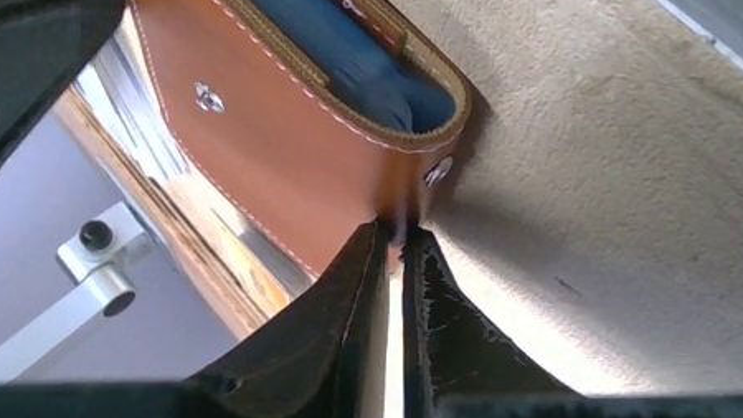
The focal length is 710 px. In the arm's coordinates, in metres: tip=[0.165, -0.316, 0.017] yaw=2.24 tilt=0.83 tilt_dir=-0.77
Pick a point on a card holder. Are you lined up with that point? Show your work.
Card holder: at (316, 157)
Where the gripper would land if lowered straight down: (429, 213)
Error right in the image ~ -0.012 m
Error up in the image ~ 0.026 m
Image right, in the arm's axes = (cos(yaw), sin(yaw)) = (cos(2.24), sin(2.24)) = (-0.620, 0.784)
Image up, in the arm's axes = (-sin(yaw), cos(yaw)) = (-0.784, -0.620)
Move = error right * image right + error up * image up = -0.012 * (-0.620, 0.784) + 0.026 * (-0.784, -0.620) = (-0.013, -0.026) m
Target = tip + move = (0.165, -0.316) + (-0.013, -0.026) = (0.152, -0.342) m
Length of the move = sqrt((-0.013)**2 + (-0.026)**2) = 0.029 m
Lined up (within 0.02 m)? 0.029 >= 0.02, so no
